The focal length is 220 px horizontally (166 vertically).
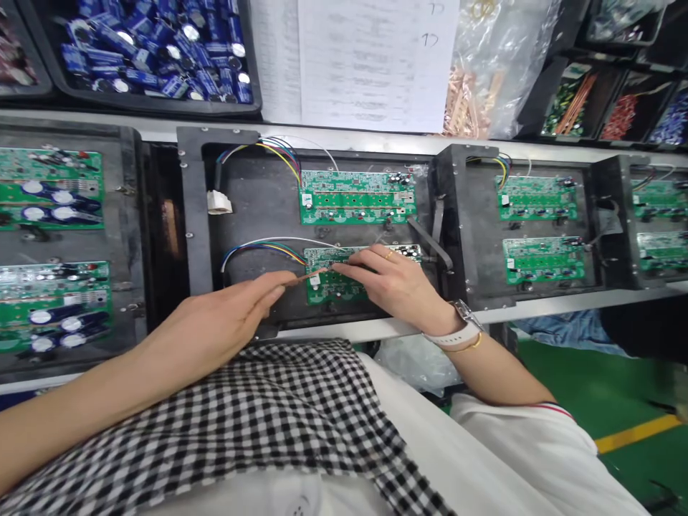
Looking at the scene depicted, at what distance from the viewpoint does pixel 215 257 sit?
273 millimetres

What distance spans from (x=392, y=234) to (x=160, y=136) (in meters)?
0.319

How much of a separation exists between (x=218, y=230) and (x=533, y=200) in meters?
0.478

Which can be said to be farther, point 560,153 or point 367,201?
point 560,153

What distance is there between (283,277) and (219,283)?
0.113 m

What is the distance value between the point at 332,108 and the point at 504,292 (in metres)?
0.443

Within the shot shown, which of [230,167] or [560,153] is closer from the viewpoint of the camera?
[230,167]

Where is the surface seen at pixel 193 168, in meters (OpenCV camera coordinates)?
(-0.150, -0.119, 0.228)

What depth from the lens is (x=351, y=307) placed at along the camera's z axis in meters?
0.294

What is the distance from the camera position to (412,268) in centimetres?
23.6

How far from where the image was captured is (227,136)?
23.4 centimetres

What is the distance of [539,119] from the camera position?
0.330m

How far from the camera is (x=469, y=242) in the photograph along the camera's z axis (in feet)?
0.926

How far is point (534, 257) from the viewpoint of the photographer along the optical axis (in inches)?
14.09

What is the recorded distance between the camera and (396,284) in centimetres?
21.5

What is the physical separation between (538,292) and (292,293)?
378mm

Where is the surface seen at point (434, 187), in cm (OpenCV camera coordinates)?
(13.0, -13.3, 31.6)

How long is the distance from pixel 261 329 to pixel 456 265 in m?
0.257

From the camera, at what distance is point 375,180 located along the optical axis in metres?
0.307

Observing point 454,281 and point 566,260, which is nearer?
point 454,281

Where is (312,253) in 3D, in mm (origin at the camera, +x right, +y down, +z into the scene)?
(-40, -9, 291)
